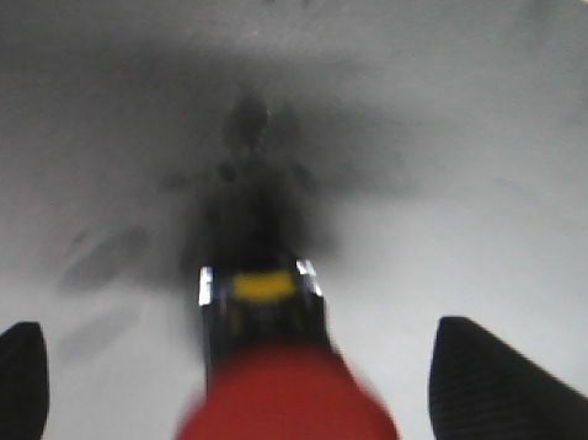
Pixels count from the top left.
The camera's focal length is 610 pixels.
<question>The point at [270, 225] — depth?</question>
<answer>Approximately 17.6 cm</answer>
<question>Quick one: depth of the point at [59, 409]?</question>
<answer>Approximately 17.8 cm</answer>
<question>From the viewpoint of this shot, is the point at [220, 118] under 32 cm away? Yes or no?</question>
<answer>Yes</answer>
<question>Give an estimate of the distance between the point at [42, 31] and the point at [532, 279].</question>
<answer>Approximately 15.6 cm</answer>
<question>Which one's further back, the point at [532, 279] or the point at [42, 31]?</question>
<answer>The point at [532, 279]</answer>
